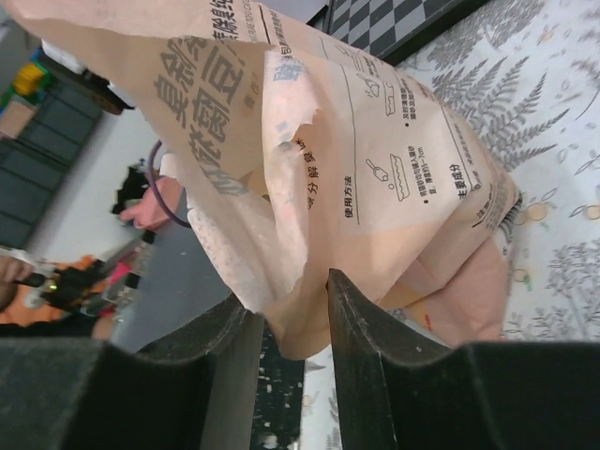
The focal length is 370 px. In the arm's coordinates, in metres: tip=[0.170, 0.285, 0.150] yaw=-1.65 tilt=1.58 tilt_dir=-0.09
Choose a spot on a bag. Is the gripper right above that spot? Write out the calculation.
Bag: pixel (388, 192)
Where the gripper would land: (296, 276)
Offset right in the picture ≈ 0.036 m
Offset up in the picture ≈ 0.042 m
Picture right, in the arm's axes = (cos(yaw), sin(yaw)) = (cos(-1.65), sin(-1.65)) = (-0.079, -0.997)
Picture up, in the arm's axes = (-sin(yaw), cos(yaw)) = (0.997, -0.079)
Move = offset right × picture right + offset up × picture up = 0.036 × (-0.079, -0.997) + 0.042 × (0.997, -0.079) = (0.039, -0.039) m
Goal = tip + move = (0.170, 0.285) + (0.039, -0.039) = (0.209, 0.246) m
Distance to move = √(0.039² + (-0.039)²) = 0.055 m
Lined up (within 0.02 m)? 0.055 ≥ 0.02, so no
